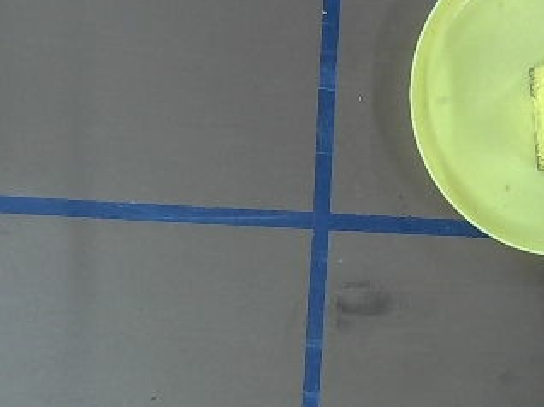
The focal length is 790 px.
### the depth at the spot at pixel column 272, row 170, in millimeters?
466 millimeters

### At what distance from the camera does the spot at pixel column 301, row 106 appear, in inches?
18.3 inches

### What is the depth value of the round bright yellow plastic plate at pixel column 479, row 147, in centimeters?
45.9 centimeters

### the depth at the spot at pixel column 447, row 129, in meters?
0.460 meters

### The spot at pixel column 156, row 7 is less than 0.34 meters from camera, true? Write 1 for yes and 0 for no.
0

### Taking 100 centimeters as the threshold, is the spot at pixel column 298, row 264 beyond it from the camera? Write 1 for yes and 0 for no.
0

